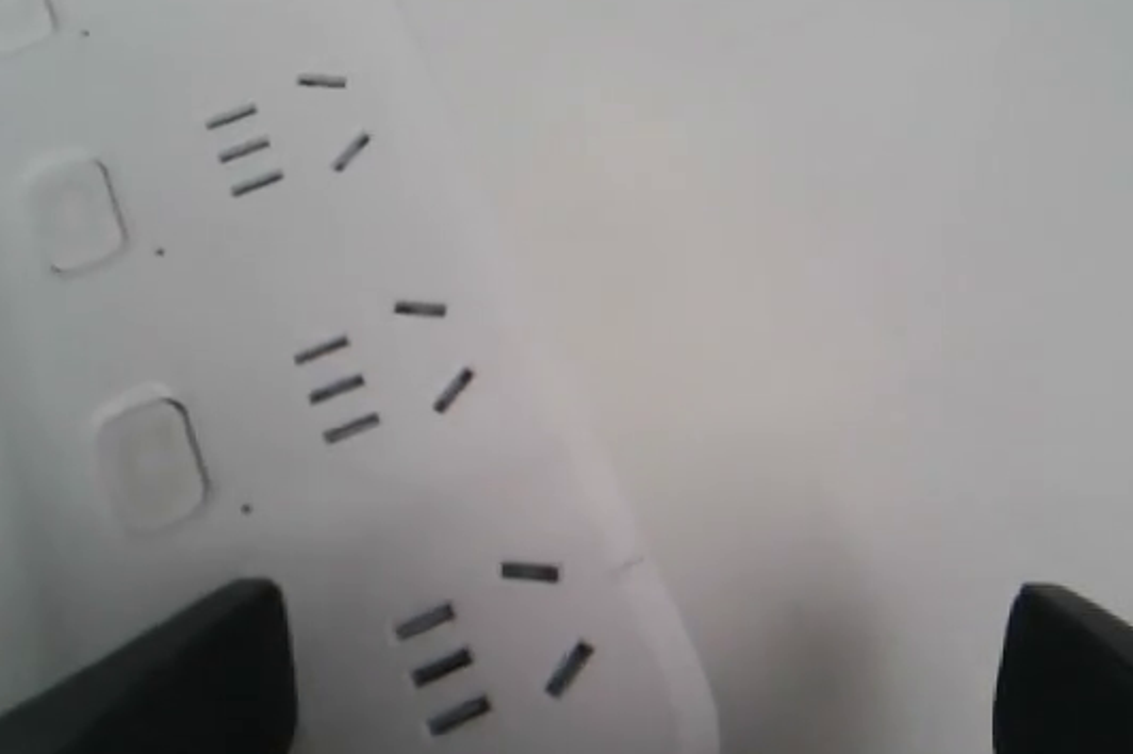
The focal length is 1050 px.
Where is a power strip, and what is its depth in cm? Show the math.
Pixel: (248, 335)
Opposite edges: (17, 544), (523, 312)
Size in the image = √((523 - 17)² + (544 - 312)²) = 557 px
Physical size ≈ 7.3 cm
Distance = focal length × physical size / size in the image = 1050 × 7.3 / 557 = 13.8 cm
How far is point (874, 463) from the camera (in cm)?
17.3
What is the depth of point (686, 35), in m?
0.20
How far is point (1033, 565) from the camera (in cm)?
16.8
